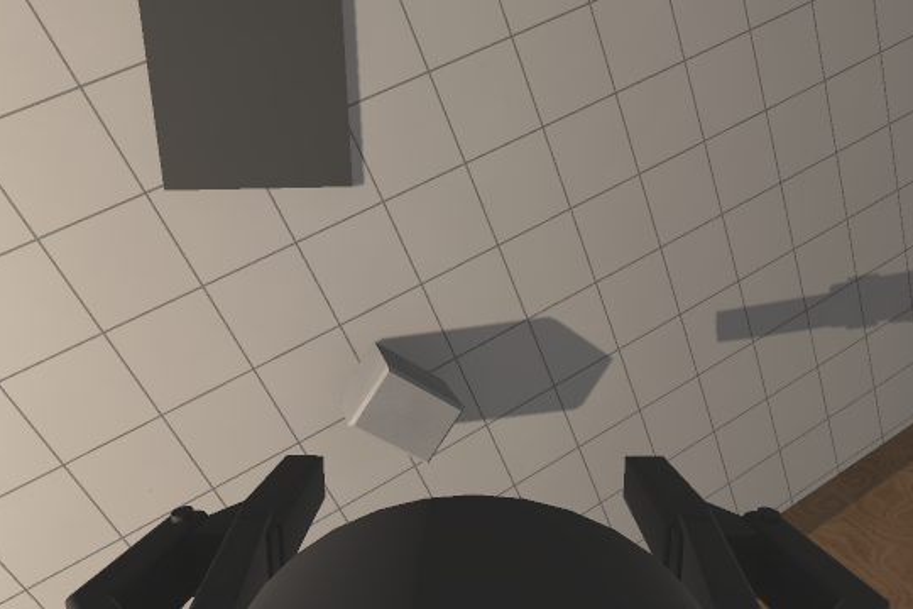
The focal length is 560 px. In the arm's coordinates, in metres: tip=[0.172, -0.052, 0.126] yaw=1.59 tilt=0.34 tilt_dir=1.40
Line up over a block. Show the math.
Block: at (399, 403)
Where the gripper would land: (423, 397)
Error right in the picture ≈ -0.009 m
Error up in the picture ≈ -0.001 m
Picture right, in the arm's axes = (cos(yaw), sin(yaw)) = (cos(1.59), sin(1.59)) = (-0.019, 1.000)
Picture up, in the arm's axes = (-sin(yaw), cos(yaw)) = (-1.000, -0.019)
Move = error right × picture right + error up × picture up = -0.009 × (-0.019, 1.000) + (-0.001) × (-1.000, -0.019) = (0.001, -0.009) m
Goal = tip + move = (0.172, -0.052) + (0.001, -0.009) = (0.173, -0.061) m
Length of the move = √(0.001² + (-0.009)²) = 0.009 m
Lined up before the move (within 0.02 m)? 0.009 < 0.02, so yes
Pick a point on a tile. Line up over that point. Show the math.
Tile: at (249, 93)
Where the gripper would land: (423, 397)
Error right in the picture ≈ -0.053 m
Error up in the picture ≈ 0.110 m
Picture right, in the arm's axes = (cos(yaw), sin(yaw)) = (cos(1.59), sin(1.59)) = (-0.019, 1.000)
Picture up, in the arm's axes = (-sin(yaw), cos(yaw)) = (-1.000, -0.019)
Move = error right × picture right + error up × picture up = -0.053 × (-0.019, 1.000) + 0.110 × (-1.000, -0.019) = (-0.109, -0.055) m
Goal = tip + move = (0.172, -0.052) + (-0.109, -0.055) = (0.063, -0.107) m
Length of the move = √((-0.109)² + (-0.055)²) = 0.122 m
Lined up before the move (within 0.02 m)? 0.122 ≥ 0.02, so no
